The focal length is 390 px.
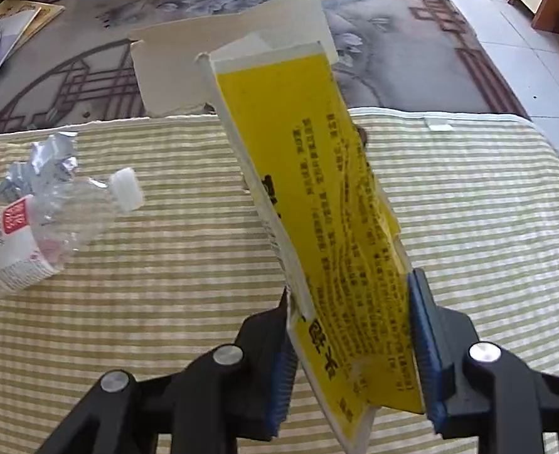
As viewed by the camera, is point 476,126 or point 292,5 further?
point 476,126

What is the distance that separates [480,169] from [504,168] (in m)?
0.03

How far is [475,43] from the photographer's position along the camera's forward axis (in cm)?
43.8

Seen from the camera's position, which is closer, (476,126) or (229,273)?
(229,273)

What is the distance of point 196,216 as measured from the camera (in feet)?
0.99

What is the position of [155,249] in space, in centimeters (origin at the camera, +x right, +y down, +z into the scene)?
(-9.6, 1.8, 28.8)

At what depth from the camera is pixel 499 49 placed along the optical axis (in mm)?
1670

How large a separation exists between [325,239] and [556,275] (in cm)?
28.7

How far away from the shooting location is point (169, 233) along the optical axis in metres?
0.29

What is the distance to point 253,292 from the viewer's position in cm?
27.2

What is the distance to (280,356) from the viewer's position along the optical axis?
0.09m

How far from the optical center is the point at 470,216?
30.0 cm

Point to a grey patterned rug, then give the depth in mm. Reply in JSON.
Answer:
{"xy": [372, 47], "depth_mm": 418}

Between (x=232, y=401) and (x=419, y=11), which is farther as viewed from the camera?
(x=419, y=11)

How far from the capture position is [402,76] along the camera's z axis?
0.39m

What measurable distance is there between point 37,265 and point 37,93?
25.8 cm

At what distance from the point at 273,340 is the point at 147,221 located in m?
0.24

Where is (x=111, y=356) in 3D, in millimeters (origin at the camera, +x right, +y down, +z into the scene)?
(-123, 93, 247)
